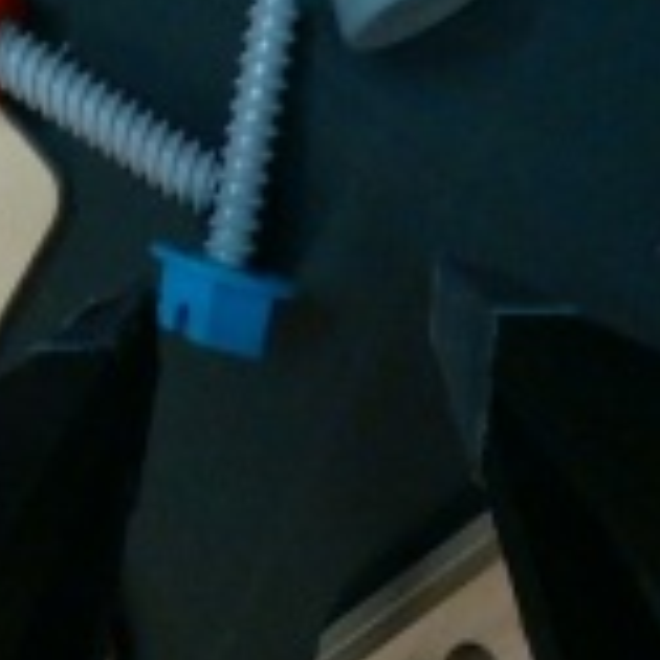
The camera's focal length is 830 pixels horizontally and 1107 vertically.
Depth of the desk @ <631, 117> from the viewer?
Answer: That's 176 mm.
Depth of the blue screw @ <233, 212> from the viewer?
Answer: That's 175 mm.
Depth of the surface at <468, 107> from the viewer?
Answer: That's 181 mm.
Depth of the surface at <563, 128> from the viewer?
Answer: That's 178 mm.
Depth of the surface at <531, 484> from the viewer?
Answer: That's 124 mm.
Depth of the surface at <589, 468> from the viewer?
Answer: That's 95 mm.
